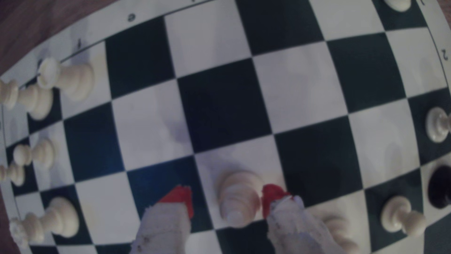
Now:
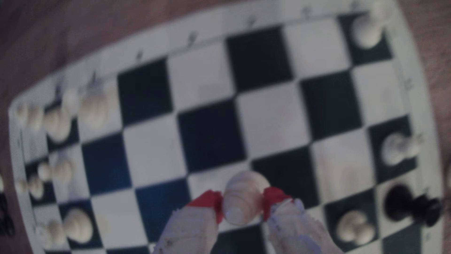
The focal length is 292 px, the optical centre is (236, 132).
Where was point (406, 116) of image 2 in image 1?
[447, 89]
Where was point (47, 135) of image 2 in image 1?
[28, 114]
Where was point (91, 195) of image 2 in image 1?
[76, 180]
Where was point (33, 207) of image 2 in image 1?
[15, 196]
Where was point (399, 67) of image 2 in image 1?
[432, 36]
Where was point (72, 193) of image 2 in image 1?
[55, 178]
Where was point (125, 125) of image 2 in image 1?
[114, 95]
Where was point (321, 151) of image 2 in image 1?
[358, 125]
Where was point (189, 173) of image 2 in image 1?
[195, 151]
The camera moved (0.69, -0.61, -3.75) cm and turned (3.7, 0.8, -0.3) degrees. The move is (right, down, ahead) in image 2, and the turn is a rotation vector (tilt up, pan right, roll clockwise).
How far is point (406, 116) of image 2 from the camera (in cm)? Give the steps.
In image 1: (447, 89)
Lens distortion: too large to triangulate
Depth ≈ 16.3 cm
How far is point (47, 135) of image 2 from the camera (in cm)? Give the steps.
In image 1: (28, 114)
Lens distortion: too large to triangulate
Depth ≈ 17.7 cm
